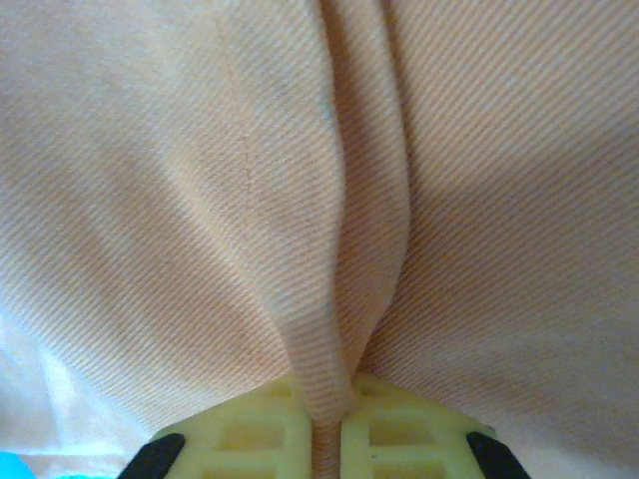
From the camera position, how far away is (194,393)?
10.1cm

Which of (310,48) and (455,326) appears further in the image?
(455,326)

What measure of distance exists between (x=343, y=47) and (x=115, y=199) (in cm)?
5.9

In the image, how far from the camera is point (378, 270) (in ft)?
0.273

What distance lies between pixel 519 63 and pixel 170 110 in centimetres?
6.5

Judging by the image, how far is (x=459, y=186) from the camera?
7.4cm

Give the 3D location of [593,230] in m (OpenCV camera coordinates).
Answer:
(0.047, -0.002, 0.066)

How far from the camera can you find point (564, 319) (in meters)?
0.077

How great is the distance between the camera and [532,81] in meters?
0.061

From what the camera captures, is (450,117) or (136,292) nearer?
(450,117)

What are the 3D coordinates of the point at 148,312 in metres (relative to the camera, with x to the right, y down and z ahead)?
(-0.042, 0.017, 0.095)

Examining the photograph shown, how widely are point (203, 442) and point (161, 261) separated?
4.5 cm

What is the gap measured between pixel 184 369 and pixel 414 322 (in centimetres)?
5.8

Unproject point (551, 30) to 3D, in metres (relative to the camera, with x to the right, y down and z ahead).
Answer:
(0.034, -0.031, 0.057)

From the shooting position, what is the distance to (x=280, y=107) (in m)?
0.070

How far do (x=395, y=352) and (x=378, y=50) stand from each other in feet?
0.219

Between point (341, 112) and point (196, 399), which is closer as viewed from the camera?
point (341, 112)

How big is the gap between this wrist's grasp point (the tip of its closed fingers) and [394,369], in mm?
19

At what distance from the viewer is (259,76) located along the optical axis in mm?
69

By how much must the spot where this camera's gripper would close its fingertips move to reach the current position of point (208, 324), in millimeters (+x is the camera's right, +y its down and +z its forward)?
(-28, -16, 3)

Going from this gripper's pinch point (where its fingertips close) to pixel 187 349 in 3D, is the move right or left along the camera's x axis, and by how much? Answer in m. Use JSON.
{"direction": "left", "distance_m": 0.034}

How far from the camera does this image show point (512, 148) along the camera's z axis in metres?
0.066

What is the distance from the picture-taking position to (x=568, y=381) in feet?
0.273
